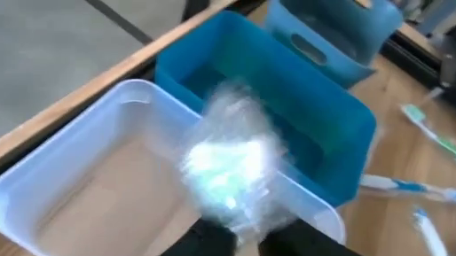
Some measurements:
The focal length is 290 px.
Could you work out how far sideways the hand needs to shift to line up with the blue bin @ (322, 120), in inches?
right by 4 inches
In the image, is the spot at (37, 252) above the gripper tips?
no
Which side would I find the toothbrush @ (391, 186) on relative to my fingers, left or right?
right
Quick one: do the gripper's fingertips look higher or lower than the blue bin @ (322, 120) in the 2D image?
lower
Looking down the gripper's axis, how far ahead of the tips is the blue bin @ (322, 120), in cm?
approximately 22 centimetres
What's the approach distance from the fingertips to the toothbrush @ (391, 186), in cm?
approximately 19 centimetres
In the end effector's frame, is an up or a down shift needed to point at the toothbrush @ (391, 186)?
down
